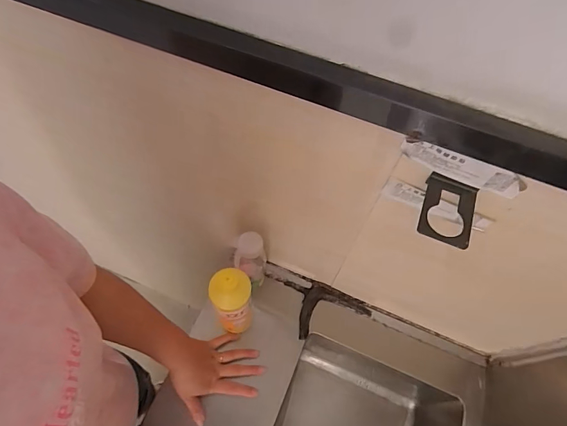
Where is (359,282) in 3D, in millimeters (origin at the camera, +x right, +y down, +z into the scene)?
(144, 131, 686)

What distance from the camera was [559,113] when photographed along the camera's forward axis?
0.294m

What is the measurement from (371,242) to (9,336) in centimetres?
43.4

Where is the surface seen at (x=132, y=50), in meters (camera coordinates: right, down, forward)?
(-0.162, -0.174, 0.390)

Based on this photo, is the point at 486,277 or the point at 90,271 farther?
the point at 486,277

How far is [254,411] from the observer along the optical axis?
27.00 inches

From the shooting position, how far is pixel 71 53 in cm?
45.1

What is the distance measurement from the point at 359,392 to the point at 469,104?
0.716 metres

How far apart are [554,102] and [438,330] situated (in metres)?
0.507

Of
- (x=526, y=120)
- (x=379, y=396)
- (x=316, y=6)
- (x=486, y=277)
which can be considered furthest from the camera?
(x=379, y=396)

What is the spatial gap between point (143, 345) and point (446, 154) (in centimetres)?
46.7

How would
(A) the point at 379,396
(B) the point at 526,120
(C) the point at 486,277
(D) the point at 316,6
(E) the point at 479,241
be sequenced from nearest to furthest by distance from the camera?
(B) the point at 526,120 < (D) the point at 316,6 < (E) the point at 479,241 < (C) the point at 486,277 < (A) the point at 379,396

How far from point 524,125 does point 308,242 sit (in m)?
0.375

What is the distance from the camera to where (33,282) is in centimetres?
29.2

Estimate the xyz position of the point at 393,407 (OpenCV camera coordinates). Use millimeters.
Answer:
(247, 435, 816)

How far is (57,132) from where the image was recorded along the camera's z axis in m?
0.633

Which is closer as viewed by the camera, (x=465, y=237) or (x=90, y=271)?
(x=465, y=237)

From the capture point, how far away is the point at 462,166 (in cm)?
34.5

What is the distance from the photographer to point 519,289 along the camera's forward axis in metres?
0.480

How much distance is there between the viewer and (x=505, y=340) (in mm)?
599

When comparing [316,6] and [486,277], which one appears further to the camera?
[486,277]

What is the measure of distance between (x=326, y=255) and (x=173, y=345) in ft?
0.935

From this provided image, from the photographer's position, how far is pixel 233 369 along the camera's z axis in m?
0.640
